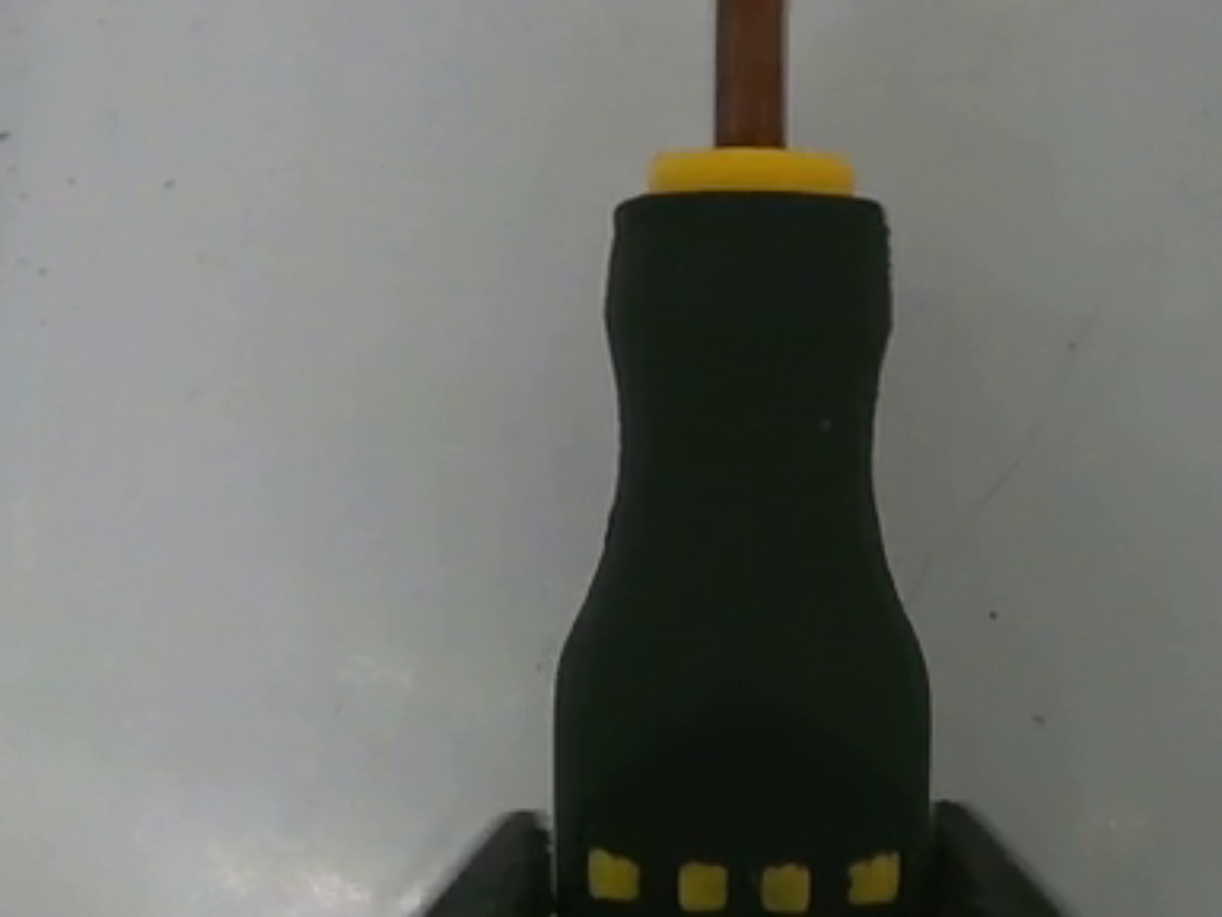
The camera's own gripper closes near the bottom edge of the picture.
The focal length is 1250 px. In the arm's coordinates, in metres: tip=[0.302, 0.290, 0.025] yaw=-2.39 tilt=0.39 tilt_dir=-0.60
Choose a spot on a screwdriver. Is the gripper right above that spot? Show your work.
Screwdriver: at (749, 549)
Spot straight below the gripper: (738, 877)
Gap right in the image ≈ 0.003 m
Gap up in the image ≈ 0.029 m
Image right, in the arm's axes = (cos(yaw), sin(yaw)) = (cos(-2.39), sin(-2.39)) = (-0.731, -0.683)
Image up, in the arm's axes = (-sin(yaw), cos(yaw)) = (0.683, -0.731)
Move = gap right × image right + gap up × image up = 0.003 × (-0.731, -0.683) + 0.029 × (0.683, -0.731) = (0.018, -0.023) m
Goal = tip + move = (0.302, 0.290) + (0.018, -0.023) = (0.320, 0.267) m
Length of the move = √(0.018² + (-0.023)²) = 0.029 m
Lined up (within 0.02 m)? 0.029 ≥ 0.02, so no
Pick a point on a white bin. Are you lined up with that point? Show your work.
White bin: at (160, 294)
Spot straight below the gripper: (738, 877)
Gap right in the image ≈ -0.050 m
Gap up in the image ≈ 0.046 m
Image right, in the arm's axes = (cos(yaw), sin(yaw)) = (cos(-2.39), sin(-2.39)) = (-0.731, -0.683)
Image up, in the arm's axes = (-sin(yaw), cos(yaw)) = (0.683, -0.731)
Move = gap right × image right + gap up × image up = -0.050 × (-0.731, -0.683) + 0.046 × (0.683, -0.731) = (0.068, 0.001) m
Goal = tip + move = (0.302, 0.290) + (0.068, 0.001) = (0.370, 0.291) m
Length of the move = √(0.068² + 0.001²) = 0.068 m
Lined up (within 0.02 m)? 0.068 ≥ 0.02, so no
